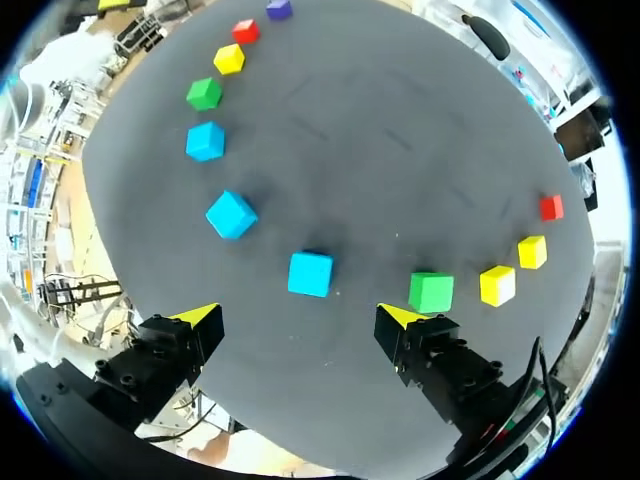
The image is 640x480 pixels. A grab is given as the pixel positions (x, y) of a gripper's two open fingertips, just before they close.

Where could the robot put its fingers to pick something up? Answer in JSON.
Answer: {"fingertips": [[184, 168], [241, 125]]}

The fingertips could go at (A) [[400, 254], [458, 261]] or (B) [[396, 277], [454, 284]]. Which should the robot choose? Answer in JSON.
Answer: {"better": "B", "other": "slips"}

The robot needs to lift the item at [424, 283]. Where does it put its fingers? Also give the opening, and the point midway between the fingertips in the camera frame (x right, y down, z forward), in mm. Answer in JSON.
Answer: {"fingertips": [[420, 251], [434, 320]], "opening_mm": 69, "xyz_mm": [109, 49, 163]}

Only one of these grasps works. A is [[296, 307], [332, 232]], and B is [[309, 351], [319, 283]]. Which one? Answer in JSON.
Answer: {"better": "A", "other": "finger_hits_object"}

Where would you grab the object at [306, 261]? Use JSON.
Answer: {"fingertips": [[283, 266], [343, 275]]}

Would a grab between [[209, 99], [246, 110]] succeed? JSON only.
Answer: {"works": false, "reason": "finger_hits_object"}

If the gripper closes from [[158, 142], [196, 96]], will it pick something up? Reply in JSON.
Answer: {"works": false, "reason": "finger_hits_object"}

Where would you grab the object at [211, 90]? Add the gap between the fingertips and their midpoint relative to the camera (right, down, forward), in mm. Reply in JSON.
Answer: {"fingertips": [[200, 120], [215, 78]], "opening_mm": 71, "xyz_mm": [-125, -172, 207]}

